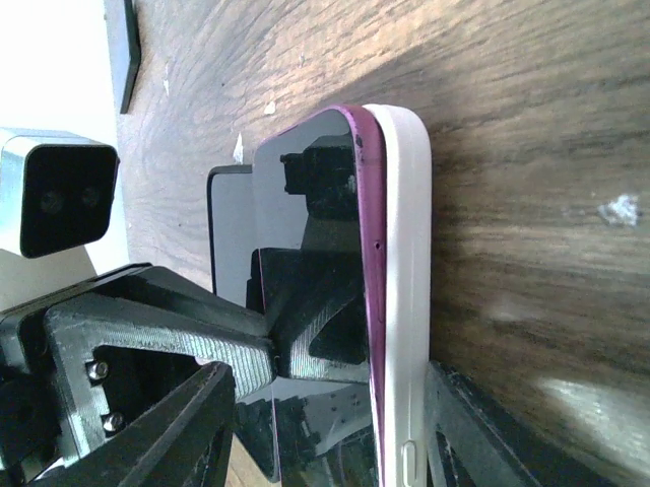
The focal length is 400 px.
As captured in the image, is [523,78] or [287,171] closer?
[523,78]

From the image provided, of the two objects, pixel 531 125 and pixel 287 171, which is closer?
pixel 531 125

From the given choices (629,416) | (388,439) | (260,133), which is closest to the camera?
(629,416)

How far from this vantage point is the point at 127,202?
23.06 inches

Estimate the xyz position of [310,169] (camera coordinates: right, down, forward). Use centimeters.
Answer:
(-0.3, -2.0, 10.8)

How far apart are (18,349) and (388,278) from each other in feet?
0.410

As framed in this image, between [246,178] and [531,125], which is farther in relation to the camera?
[246,178]

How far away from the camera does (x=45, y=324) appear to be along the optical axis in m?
0.136

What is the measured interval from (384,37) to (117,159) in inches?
4.78

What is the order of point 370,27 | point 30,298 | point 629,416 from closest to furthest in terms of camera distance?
1. point 629,416
2. point 370,27
3. point 30,298

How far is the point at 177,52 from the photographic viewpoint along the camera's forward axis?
28.9cm

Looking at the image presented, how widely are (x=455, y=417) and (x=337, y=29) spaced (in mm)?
119

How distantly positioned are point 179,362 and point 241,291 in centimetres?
4.4

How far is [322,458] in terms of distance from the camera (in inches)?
4.75

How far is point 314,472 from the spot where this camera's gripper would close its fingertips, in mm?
51

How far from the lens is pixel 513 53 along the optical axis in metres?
0.081

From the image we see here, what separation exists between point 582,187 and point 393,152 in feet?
0.121

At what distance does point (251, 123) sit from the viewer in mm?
193

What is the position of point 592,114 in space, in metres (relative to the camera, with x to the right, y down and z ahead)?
(0.049, -0.023, 0.071)

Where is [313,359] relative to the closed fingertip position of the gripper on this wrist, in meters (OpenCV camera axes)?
(-0.004, 0.000, 0.023)

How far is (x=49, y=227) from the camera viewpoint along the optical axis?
144 millimetres

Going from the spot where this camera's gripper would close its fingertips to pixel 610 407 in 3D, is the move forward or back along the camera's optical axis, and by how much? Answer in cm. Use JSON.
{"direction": "back", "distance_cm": 2.3}

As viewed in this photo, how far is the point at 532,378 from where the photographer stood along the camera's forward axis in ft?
0.280

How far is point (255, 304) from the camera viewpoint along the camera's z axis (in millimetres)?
186

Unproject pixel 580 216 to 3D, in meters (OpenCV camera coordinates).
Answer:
(0.049, -0.005, 0.074)

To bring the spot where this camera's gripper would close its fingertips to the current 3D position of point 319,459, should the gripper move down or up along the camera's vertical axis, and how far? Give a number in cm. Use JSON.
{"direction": "down", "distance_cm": 3.3}

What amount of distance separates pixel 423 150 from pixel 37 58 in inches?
29.22
